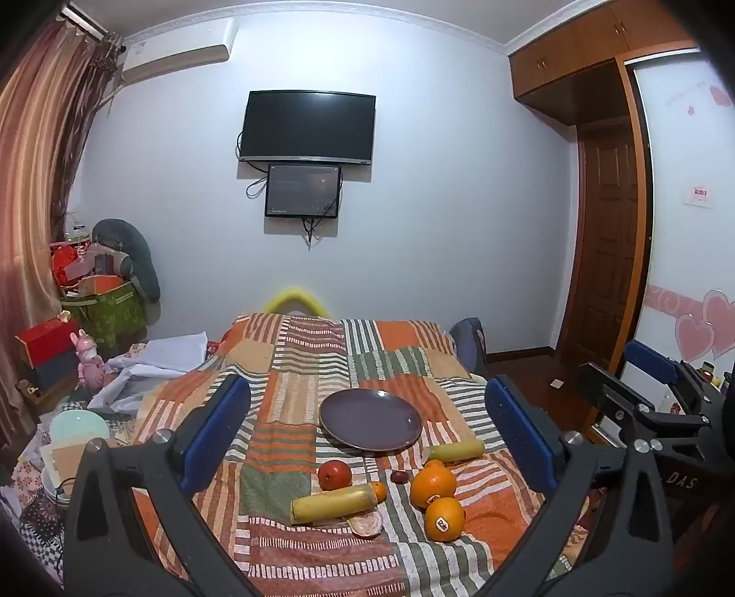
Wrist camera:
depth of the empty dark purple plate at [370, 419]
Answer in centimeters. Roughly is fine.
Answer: 50
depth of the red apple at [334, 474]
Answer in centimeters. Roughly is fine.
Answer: 33
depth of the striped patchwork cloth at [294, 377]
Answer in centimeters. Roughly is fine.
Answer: 64
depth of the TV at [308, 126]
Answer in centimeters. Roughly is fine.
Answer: 130
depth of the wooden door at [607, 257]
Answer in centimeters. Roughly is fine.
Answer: 151
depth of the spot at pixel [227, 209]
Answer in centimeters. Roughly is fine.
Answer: 139
